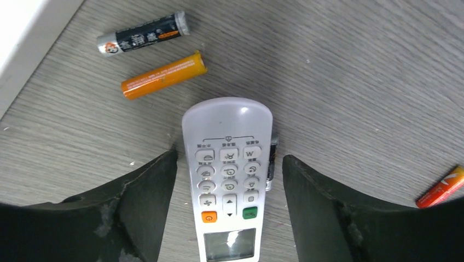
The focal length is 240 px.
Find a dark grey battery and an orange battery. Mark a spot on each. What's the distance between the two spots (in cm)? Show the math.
Dark grey battery: pixel (143, 34), depth ≈ 10.6 cm
Orange battery: pixel (164, 75), depth ≈ 11.6 cm
Offset across the image ≈ 1.7 cm
Depth offset = 11.6 - 10.6 = 1.0 cm
Distance = √(offset across the image² + depth offset²) = √(1.7² + 1.0²) = 2.0 cm
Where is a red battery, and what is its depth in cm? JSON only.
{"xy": [440, 188], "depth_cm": 18.0}
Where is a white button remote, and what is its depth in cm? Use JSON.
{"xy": [228, 180], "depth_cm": 13.6}
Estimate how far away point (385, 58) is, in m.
0.129
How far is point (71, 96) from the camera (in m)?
0.126
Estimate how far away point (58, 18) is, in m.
0.096
